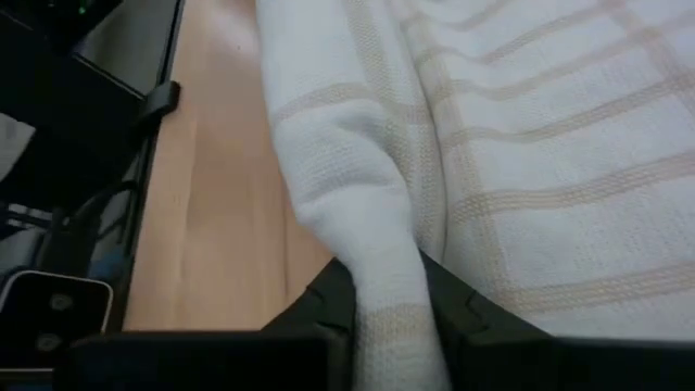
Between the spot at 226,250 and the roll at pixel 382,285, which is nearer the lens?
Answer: The roll at pixel 382,285 is nearer.
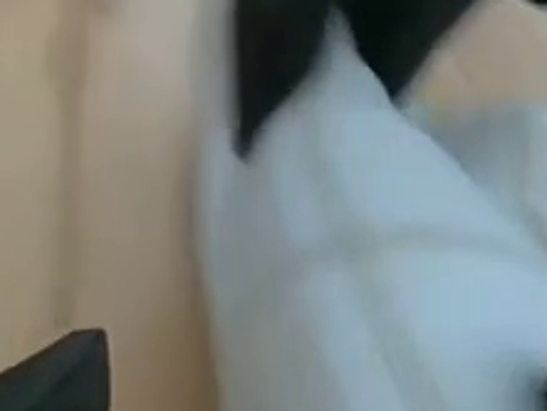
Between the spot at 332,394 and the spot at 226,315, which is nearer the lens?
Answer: The spot at 332,394 is nearer.
